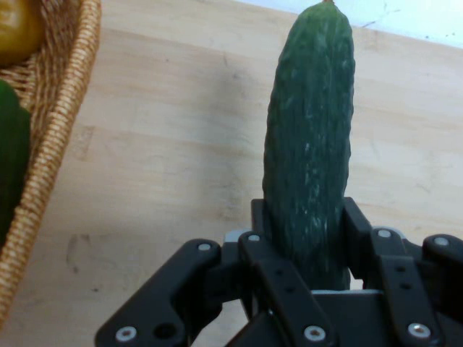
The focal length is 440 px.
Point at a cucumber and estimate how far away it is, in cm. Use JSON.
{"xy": [312, 144], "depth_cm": 16.6}
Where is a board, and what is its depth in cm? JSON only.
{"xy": [166, 144], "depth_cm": 27.8}
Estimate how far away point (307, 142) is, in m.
0.17
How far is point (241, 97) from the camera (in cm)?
30.0
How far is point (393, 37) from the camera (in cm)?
34.5
